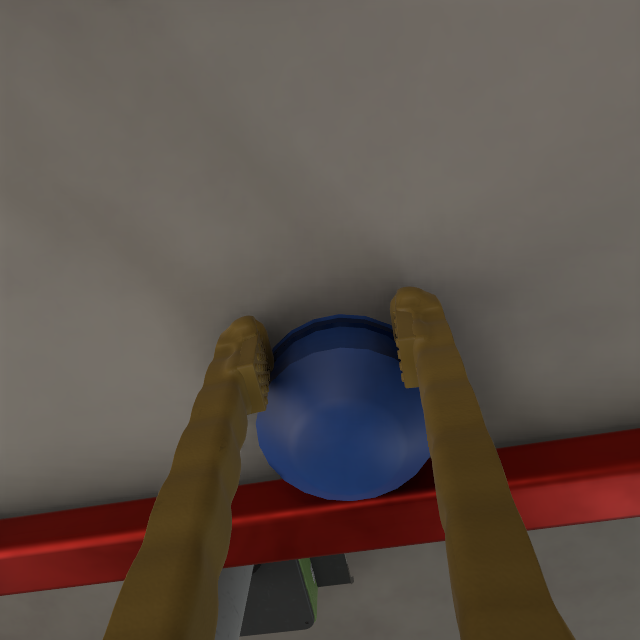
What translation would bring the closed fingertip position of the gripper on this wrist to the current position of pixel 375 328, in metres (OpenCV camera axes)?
(0.018, -0.002, 0.001)

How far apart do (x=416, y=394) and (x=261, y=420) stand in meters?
0.059

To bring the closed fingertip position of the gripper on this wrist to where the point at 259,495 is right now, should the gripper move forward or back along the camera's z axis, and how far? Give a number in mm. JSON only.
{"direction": "forward", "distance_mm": 25}

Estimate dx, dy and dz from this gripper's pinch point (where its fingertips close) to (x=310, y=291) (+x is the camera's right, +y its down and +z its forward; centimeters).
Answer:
(-0.8, -1.7, 0.2)

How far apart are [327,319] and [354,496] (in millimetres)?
70

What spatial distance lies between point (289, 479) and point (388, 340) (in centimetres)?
6.7

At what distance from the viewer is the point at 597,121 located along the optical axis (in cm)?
15.1

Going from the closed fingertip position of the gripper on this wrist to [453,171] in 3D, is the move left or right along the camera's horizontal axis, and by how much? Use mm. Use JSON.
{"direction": "right", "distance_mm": 44}

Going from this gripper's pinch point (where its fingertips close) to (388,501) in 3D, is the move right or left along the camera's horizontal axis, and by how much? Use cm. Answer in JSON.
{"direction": "right", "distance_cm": 2.5}

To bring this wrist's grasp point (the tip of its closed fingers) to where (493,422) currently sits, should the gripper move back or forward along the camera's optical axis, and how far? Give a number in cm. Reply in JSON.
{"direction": "forward", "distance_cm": 2.2}

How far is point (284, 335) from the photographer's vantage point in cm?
18.3

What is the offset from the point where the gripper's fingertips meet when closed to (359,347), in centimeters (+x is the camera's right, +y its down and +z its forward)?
(1.0, 0.5, -1.7)

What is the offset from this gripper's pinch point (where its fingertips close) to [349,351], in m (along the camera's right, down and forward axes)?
(0.006, 0.006, -0.018)

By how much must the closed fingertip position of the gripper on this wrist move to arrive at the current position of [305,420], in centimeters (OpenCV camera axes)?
(-0.9, 3.0, -2.1)

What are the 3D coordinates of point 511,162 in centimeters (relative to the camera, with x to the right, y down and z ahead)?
(6.8, -5.6, 15.6)

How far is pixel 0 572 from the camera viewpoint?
203 mm

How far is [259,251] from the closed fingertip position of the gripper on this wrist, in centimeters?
4.2

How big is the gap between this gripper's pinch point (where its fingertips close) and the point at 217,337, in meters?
0.049

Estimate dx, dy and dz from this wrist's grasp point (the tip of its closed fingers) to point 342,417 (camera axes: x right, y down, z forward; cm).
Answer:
(0.4, 2.8, -2.4)

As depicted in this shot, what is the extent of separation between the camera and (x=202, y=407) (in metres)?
0.122
